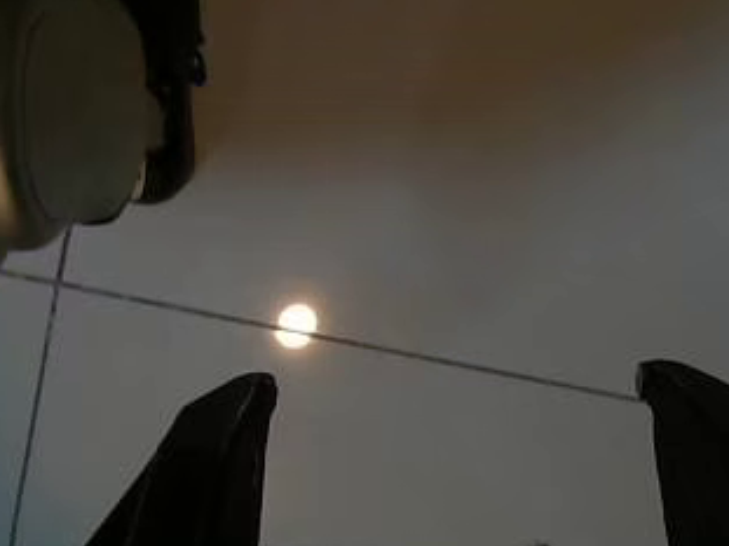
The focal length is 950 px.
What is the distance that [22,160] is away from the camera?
0.215 metres

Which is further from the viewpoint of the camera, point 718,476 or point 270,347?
point 270,347

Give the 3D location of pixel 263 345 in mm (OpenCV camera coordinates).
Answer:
(-69, 48, 657)

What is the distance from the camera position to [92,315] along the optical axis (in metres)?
0.628

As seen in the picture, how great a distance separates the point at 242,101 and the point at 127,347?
0.186 m

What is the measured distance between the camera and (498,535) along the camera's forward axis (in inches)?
29.17

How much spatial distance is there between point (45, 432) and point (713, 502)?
0.629 m

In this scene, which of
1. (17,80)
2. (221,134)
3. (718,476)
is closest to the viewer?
(718,476)

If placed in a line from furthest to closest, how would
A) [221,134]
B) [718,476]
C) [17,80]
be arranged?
[221,134]
[17,80]
[718,476]

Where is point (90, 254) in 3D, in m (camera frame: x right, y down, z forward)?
(-0.172, -0.013, 0.605)

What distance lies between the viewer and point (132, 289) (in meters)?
0.621

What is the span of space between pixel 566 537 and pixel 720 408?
2.293 feet

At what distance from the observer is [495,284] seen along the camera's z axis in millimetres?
643

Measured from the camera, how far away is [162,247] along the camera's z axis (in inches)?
23.99

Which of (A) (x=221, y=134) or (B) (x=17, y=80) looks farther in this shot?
(A) (x=221, y=134)

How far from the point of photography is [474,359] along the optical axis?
0.675 m

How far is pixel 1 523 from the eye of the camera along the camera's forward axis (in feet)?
2.234

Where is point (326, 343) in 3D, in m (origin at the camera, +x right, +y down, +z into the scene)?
(-0.026, 0.046, 0.657)

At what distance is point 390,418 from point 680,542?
0.602m

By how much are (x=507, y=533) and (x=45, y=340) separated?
0.372 metres

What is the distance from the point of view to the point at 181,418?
0.095 meters

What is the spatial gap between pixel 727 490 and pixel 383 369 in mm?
592
